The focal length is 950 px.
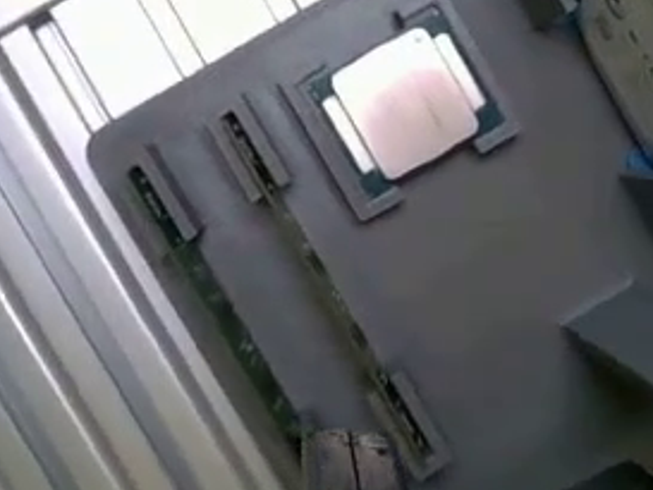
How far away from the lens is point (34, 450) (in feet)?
1.139

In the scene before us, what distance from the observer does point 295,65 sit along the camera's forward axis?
329 millimetres

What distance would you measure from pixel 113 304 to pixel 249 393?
0.195 ft

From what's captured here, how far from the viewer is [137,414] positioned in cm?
34.8

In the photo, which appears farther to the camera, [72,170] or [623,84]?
[72,170]

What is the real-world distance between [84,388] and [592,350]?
0.179 metres

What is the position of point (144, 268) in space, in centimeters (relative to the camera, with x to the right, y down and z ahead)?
(-6.6, 0.9, 34.2)

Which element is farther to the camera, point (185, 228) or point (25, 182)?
point (25, 182)

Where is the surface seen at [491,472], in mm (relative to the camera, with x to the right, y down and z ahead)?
(59, 81, 346)

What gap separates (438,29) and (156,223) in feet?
0.382

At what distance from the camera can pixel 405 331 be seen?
34.0 centimetres

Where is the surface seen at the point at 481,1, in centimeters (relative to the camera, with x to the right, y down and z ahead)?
(5.5, -8.6, 33.1)

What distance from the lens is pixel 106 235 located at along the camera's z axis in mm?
341

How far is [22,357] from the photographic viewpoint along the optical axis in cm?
34.4

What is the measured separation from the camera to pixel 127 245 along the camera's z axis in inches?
13.41

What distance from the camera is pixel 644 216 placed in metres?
0.339

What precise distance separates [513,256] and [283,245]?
82 millimetres

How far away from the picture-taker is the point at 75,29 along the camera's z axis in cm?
33.4

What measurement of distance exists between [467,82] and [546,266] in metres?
0.072

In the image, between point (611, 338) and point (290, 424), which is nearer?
point (611, 338)
